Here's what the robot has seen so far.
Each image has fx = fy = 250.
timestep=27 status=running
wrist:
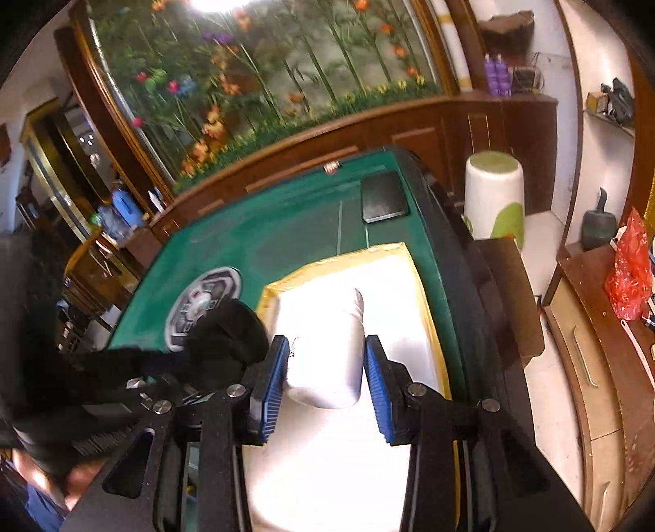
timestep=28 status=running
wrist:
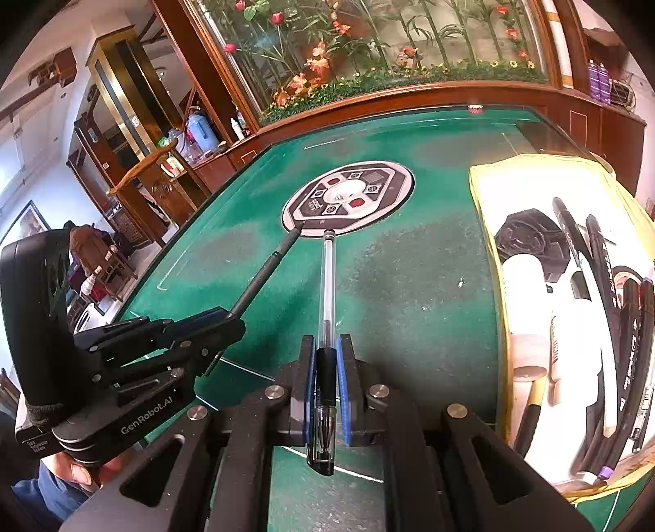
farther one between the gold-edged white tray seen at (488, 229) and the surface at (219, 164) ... surface at (219, 164)
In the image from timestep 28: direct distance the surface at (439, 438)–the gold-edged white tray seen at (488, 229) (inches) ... 6
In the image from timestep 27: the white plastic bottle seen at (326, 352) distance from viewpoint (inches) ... 4
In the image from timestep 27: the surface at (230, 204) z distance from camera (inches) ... 29
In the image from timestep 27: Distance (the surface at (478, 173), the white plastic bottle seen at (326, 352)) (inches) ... 41
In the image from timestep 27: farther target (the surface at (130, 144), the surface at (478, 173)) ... surface at (130, 144)
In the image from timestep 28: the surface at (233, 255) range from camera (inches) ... 13
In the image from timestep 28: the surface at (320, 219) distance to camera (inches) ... 12
